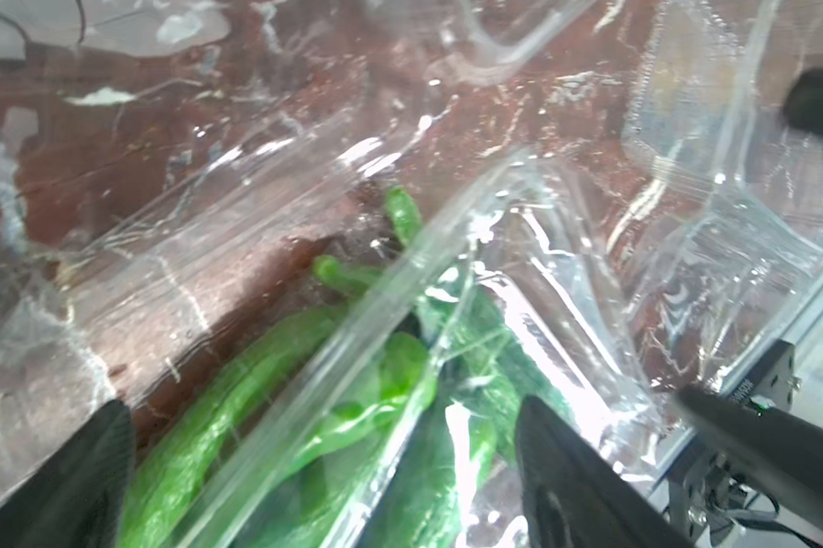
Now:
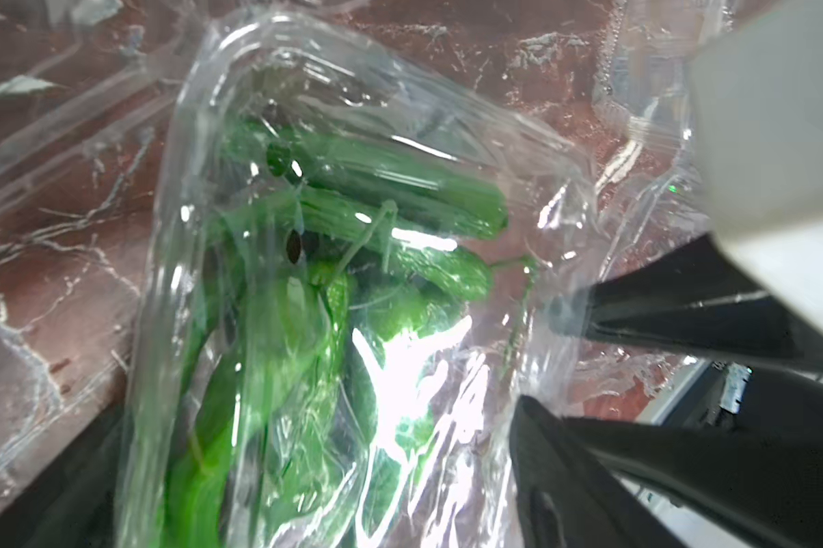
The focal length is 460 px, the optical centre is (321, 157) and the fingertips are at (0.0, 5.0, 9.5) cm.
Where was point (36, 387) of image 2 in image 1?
[94, 390]
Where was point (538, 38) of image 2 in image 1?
[574, 76]
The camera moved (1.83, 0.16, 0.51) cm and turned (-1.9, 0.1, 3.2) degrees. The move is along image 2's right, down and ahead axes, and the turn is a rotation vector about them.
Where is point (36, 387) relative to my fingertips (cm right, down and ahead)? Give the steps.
Match in image 1: (94, 390)
Lens distortion: small
With the camera's turn undone = (94, 390) rotated by (1.9, -0.1, -3.2) degrees = (109, 383)
Parallax in x = 109 - 36 = 73 px
Pixels from centre = 109 - 321 = -212 px
Depth = (focal length * move right - pixels from centre * move ahead) / parallax = (460 * 1.83 - (-212) * 0.51) / 73 = (841.8 - (-108.12)) / 73 = 949.92 / 73 = 13.0 cm
Right of the camera ~ -8.1 cm
Down from the camera ~ 6.1 cm
Offset = (right, down, depth) - fingertips = (-8.1, 6.1, 13.0) - (0.0, 5.0, 9.5) = (-8.1, 1.1, 3.5) cm
Between the fingers? no
